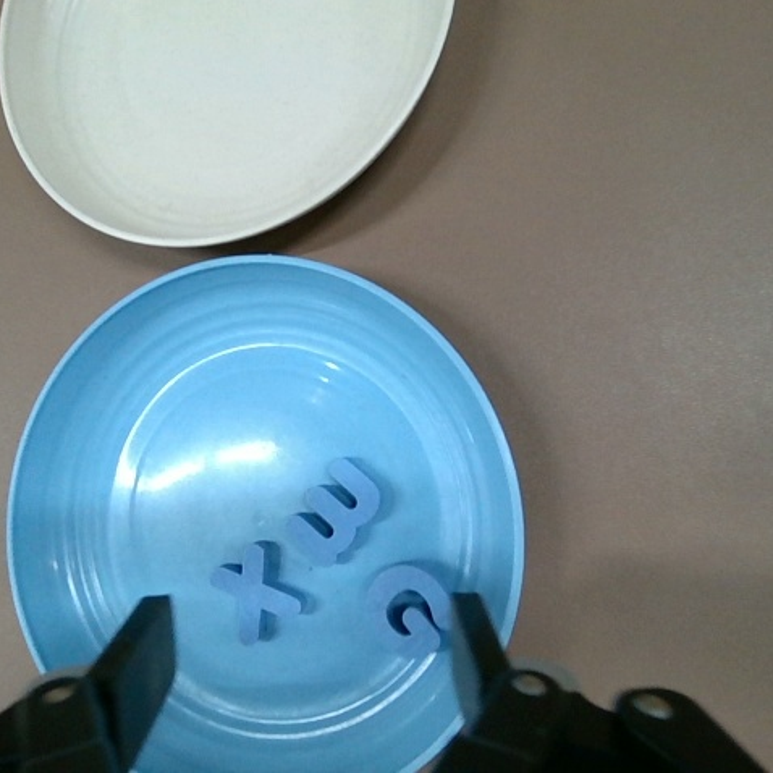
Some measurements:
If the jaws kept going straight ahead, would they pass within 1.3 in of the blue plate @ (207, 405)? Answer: No
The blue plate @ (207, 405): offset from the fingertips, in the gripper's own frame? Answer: Left: 1.8 in; up: 1.7 in; forward: 3.7 in
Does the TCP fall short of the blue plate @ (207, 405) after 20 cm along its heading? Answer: No
